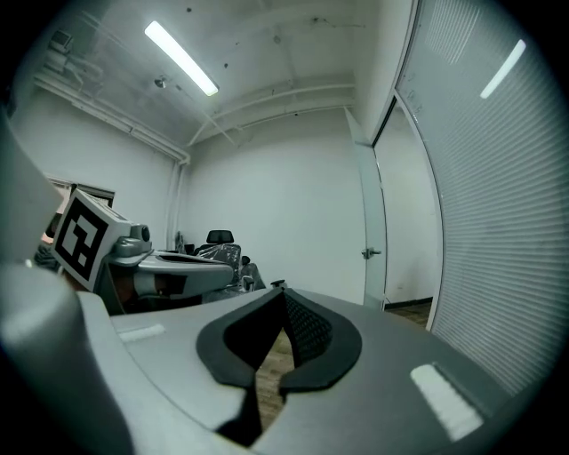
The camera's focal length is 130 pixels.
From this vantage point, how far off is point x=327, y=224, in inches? Point x=327, y=224 has a depth from the camera of 68.2 inches.
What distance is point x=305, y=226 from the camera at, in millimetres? Point x=305, y=226 has a depth from the camera of 1809 millimetres.
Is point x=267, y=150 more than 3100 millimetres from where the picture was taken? No
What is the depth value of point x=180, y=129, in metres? From the lens, point x=180, y=129 is about 1.952 metres away.
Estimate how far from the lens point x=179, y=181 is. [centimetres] The estimated depth of point x=179, y=181 from the camera is 227.5 centimetres.
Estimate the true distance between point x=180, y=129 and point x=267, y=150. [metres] The segment joining point x=180, y=129 and point x=267, y=150 has a length of 1.927 metres.
